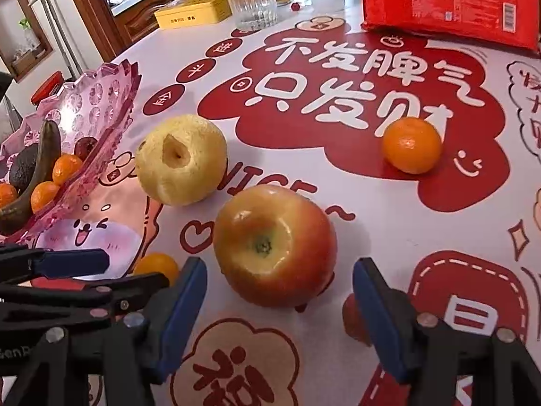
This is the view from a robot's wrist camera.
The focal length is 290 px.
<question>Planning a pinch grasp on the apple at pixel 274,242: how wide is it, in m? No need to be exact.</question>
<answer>0.06</answer>
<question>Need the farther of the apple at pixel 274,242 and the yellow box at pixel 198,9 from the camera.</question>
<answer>yellow box</answer>
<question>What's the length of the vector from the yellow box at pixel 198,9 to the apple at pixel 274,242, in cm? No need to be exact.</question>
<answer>53</answer>
